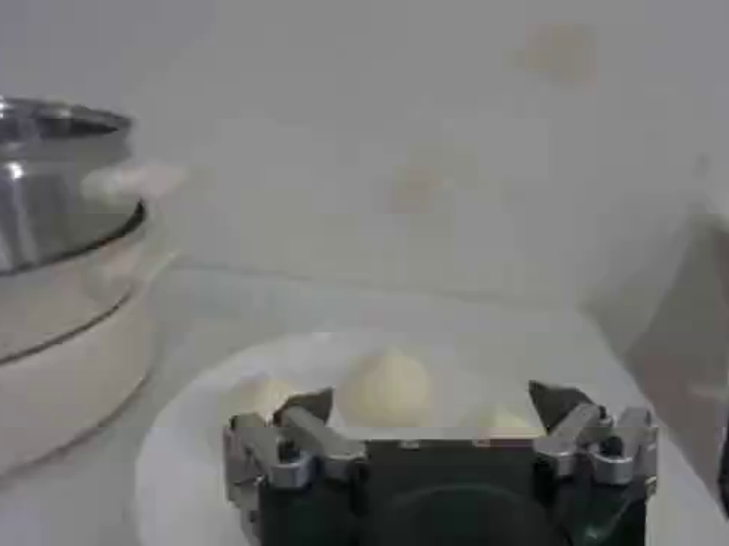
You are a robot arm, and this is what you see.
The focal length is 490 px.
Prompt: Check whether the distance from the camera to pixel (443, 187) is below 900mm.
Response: yes

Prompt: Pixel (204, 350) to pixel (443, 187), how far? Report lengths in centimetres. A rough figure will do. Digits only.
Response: 35

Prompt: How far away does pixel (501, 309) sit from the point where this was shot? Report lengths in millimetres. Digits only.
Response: 651

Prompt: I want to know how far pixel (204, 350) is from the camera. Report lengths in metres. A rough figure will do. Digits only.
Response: 0.54

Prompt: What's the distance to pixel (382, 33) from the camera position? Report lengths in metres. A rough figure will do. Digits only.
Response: 0.56

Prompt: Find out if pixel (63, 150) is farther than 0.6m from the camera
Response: no

